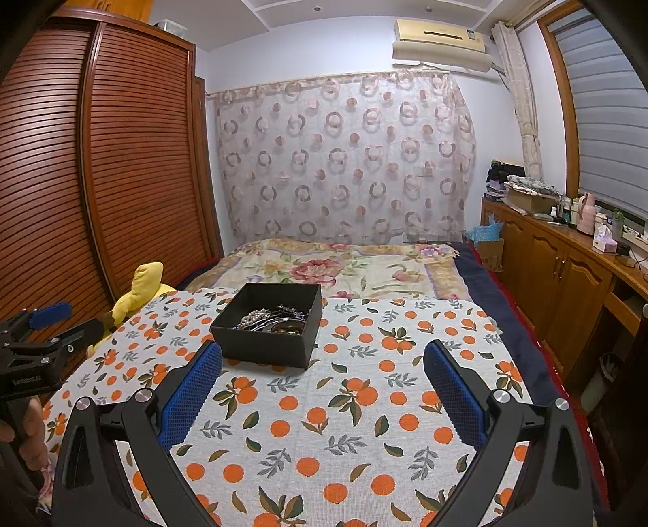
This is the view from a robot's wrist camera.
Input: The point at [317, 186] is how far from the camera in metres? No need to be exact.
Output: 2.1 meters
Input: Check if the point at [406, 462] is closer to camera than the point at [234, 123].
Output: Yes
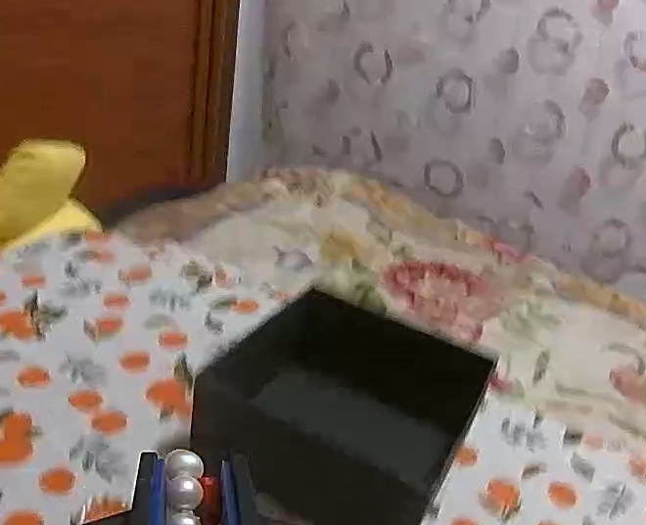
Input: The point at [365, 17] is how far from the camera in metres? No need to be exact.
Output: 2.1 meters
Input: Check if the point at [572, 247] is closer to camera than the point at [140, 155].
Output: No
